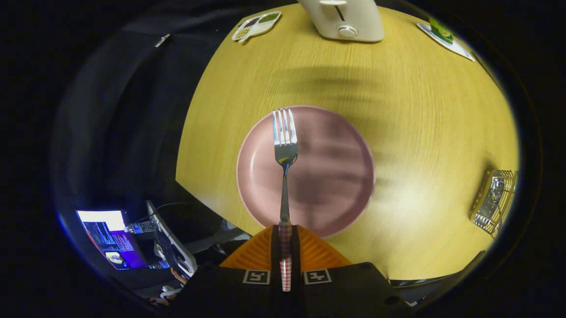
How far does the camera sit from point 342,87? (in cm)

Approx. 21.1 cm.

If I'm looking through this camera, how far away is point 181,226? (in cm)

Approx. 89.5 cm.

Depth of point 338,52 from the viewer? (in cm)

Approx. 21.3 cm.

